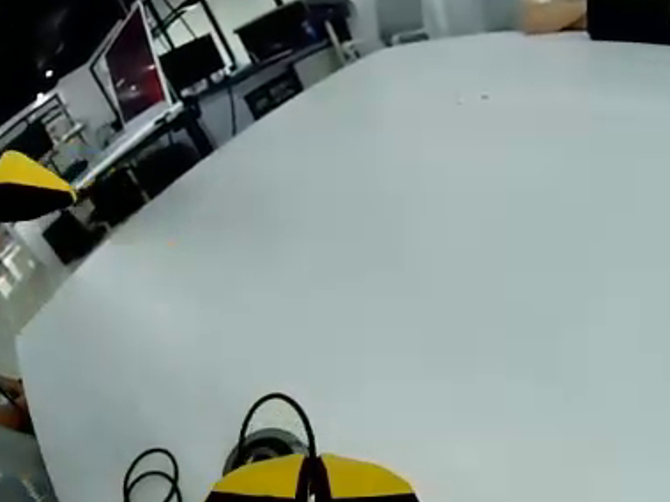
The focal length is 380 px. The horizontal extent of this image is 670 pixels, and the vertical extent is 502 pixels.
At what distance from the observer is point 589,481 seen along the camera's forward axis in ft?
0.33

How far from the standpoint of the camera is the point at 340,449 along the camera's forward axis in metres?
0.15

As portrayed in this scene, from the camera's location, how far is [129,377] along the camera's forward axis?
0.24m

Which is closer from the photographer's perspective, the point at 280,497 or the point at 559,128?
the point at 280,497

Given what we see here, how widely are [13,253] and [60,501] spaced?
17.195 feet

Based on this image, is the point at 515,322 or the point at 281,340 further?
the point at 281,340

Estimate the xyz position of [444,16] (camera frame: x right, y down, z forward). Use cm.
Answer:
(69.1, -144.7, 191.6)

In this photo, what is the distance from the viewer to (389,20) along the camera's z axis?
199.8 cm

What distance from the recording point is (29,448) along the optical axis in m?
0.22

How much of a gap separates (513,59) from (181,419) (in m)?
0.71

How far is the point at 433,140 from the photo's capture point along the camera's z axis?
1.231 ft

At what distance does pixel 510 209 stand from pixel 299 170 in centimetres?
26.1

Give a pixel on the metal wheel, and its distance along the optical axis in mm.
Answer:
(262, 451), 143 mm

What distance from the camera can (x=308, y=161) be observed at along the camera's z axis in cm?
44.5

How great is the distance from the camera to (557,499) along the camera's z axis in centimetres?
10.0

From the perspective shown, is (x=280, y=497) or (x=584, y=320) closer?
(x=280, y=497)

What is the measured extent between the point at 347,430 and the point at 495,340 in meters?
0.09

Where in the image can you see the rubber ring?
(248, 416)

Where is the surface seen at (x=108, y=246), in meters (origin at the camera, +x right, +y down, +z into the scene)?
(-0.355, -0.011, 0.513)
